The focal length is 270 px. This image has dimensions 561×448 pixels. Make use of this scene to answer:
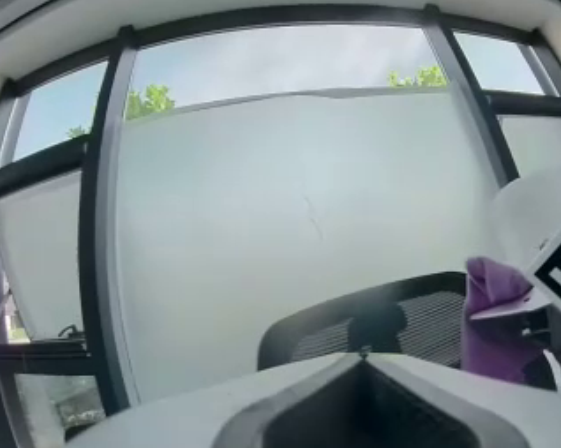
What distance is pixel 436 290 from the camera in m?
0.30

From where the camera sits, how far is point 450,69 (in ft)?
3.52

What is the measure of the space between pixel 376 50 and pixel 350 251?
1086mm

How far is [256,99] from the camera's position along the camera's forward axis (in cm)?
114.6

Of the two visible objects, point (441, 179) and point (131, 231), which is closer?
point (441, 179)

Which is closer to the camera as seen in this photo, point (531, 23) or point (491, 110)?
point (491, 110)

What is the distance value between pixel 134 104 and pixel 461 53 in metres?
1.68

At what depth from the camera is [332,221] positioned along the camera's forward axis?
1.00m

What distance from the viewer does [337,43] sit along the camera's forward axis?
1.22m

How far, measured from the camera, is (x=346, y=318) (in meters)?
0.30

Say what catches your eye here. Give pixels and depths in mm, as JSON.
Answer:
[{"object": "cloth", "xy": [500, 295], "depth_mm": 204}, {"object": "backrest", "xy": [366, 325], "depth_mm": 299}]

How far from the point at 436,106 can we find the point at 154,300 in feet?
4.92

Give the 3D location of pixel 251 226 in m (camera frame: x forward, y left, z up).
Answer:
(1.033, 0.111, -0.010)

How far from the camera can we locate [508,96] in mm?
970

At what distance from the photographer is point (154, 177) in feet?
3.67

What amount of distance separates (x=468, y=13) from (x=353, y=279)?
1793 millimetres

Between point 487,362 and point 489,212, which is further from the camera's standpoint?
point 489,212

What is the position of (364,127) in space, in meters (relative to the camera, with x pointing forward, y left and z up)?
(1.071, -0.349, 0.423)
